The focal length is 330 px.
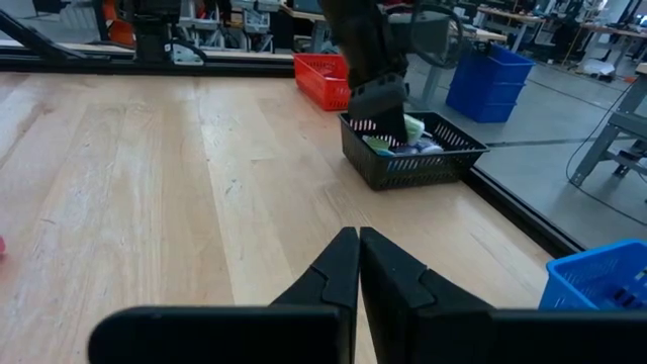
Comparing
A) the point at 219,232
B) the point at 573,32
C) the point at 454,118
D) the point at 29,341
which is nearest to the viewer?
the point at 29,341

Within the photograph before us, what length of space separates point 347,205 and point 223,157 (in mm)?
157

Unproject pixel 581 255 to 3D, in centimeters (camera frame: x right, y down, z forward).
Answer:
(18.2, 5.1, 23.2)

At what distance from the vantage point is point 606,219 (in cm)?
182.7

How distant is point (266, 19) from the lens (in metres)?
1.927

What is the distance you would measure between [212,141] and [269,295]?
242 millimetres

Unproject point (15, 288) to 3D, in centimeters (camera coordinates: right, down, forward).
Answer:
(-20.5, 7.0, 21.6)

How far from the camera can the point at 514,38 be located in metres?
4.694

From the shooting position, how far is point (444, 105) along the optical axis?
2.955m

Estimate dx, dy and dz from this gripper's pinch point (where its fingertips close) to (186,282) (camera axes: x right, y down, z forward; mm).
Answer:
(-112, 54, 129)

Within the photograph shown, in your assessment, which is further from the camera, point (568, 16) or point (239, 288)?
point (568, 16)

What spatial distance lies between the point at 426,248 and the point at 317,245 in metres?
0.101

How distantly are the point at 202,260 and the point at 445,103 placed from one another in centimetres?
308.9

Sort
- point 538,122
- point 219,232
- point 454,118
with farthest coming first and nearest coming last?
point 538,122 > point 454,118 > point 219,232

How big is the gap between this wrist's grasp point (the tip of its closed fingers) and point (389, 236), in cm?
21.0

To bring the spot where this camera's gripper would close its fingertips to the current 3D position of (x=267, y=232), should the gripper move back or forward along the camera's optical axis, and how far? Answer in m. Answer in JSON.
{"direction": "forward", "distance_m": 0.184}

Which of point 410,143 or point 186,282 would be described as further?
point 410,143

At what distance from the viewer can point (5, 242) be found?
24.5cm

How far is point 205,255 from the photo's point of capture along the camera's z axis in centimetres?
26.2

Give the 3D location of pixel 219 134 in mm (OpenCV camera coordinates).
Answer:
(-138, -63, 428)

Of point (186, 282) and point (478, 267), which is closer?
point (186, 282)

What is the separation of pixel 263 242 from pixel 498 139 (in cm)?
270.0

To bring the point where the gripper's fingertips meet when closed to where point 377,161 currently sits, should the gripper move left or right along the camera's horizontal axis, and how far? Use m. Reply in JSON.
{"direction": "right", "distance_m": 0.043}

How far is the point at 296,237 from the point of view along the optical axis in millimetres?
294

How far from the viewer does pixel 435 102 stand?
2.966 m

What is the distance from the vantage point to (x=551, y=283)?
0.721ft

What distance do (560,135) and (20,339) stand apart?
3.419m
